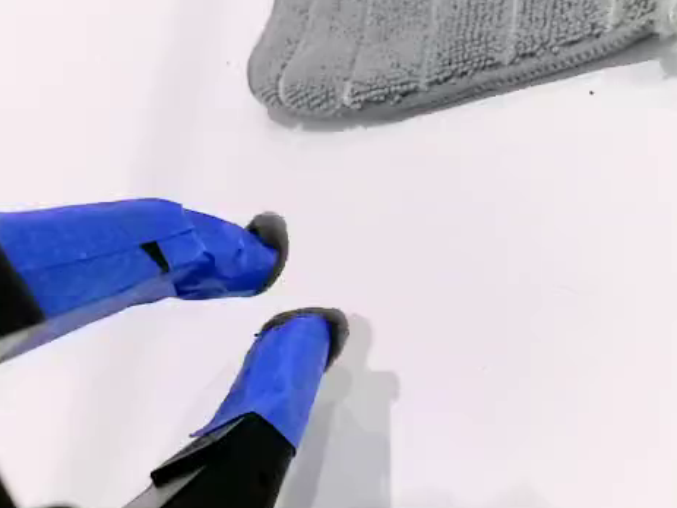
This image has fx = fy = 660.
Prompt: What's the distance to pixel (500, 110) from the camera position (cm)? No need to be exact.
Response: Approximately 14 cm.

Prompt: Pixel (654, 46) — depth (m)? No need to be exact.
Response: Pixel (654, 46) sits about 0.13 m away.

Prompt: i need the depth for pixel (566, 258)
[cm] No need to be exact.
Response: Looks like 13 cm.

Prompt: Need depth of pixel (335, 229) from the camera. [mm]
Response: Approximately 164 mm.

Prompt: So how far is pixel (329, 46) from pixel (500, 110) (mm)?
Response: The distance is about 56 mm.

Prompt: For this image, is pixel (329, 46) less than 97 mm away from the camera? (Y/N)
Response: N.

